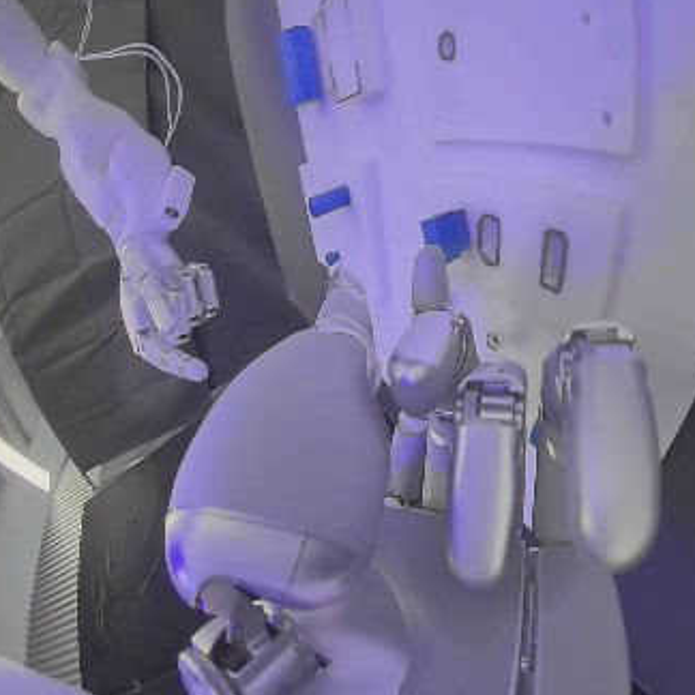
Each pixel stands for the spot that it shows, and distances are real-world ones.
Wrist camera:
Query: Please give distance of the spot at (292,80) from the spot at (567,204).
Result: About 0.244 meters apart.
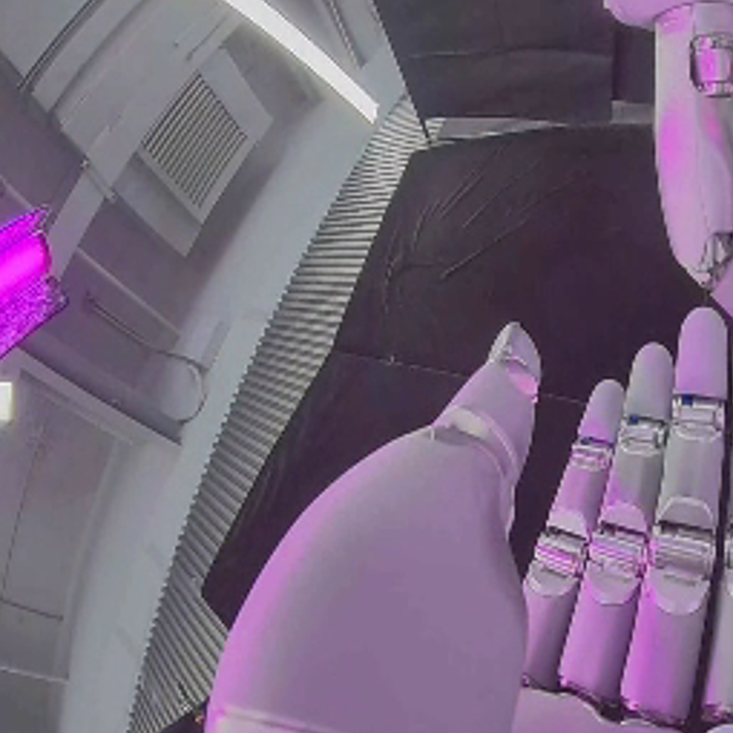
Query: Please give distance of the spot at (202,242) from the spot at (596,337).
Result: About 1.943 meters apart.
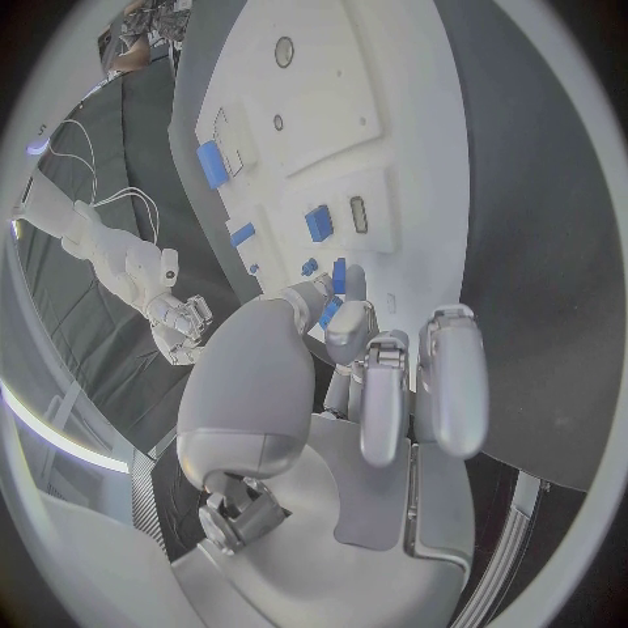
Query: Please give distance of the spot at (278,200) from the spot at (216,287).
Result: About 1.093 meters apart.
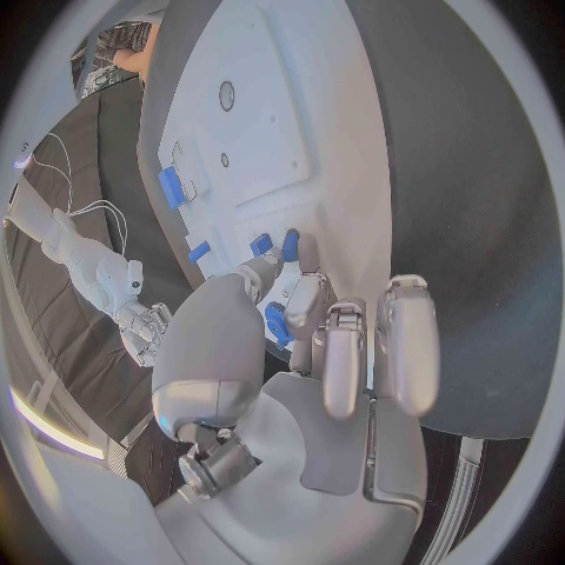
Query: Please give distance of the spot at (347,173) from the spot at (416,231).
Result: About 0.057 meters apart.
